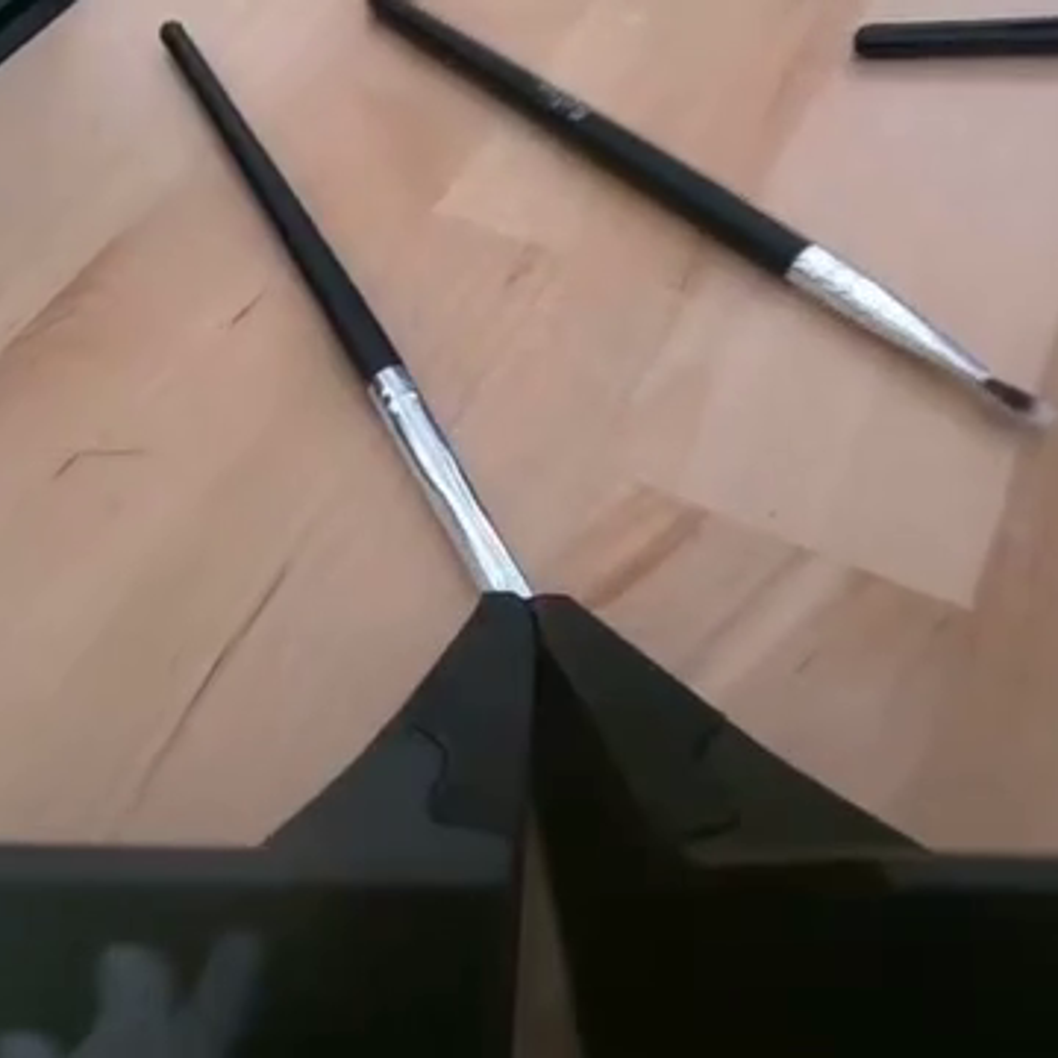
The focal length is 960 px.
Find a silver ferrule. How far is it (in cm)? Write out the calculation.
Position in the image: (821, 274)
Endpoints: (796, 258), (986, 381)
Size in pixels = √((986 - 796)² + (381 - 258)²) = 226 px
Physical size ≈ 2.8 cm
Distance = focal length × physical size / size in pixels = 960 × 2.8 / 226 = 11.9 cm
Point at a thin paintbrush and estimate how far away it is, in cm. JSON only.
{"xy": [665, 177], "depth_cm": 13.6}
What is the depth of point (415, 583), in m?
0.11
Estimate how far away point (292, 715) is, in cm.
10.6
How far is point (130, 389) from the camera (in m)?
0.13
